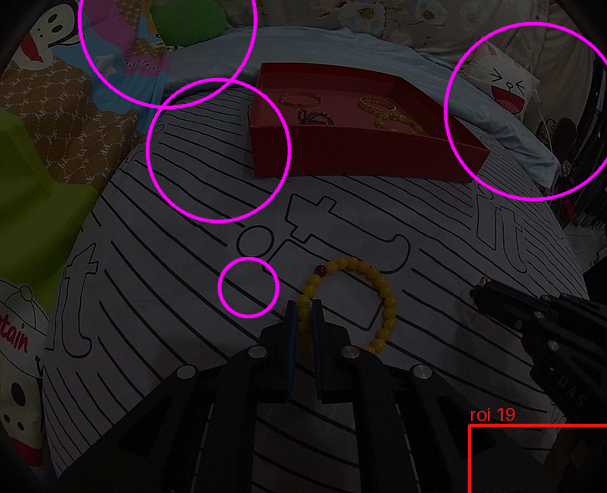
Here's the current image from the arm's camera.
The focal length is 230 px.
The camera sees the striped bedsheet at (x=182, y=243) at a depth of 5.9 in.
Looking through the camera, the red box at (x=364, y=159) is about 7.2 in away.
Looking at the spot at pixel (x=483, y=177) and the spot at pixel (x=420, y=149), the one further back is the spot at pixel (x=483, y=177).
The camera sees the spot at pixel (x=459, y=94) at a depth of 15.8 in.
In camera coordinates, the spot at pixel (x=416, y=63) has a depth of 22.9 in.
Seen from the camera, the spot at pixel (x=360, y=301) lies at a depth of 5.4 in.
